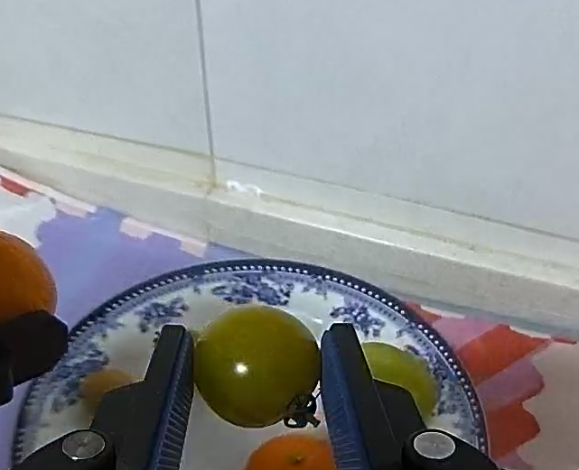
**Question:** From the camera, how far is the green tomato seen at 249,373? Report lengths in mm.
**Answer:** 110 millimetres

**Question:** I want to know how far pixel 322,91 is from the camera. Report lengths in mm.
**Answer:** 267 millimetres

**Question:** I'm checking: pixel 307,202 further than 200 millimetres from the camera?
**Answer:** yes

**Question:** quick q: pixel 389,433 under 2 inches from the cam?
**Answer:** no

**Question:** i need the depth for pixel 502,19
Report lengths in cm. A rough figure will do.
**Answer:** 21 centimetres

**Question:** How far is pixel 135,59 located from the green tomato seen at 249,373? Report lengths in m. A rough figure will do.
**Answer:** 0.24 metres

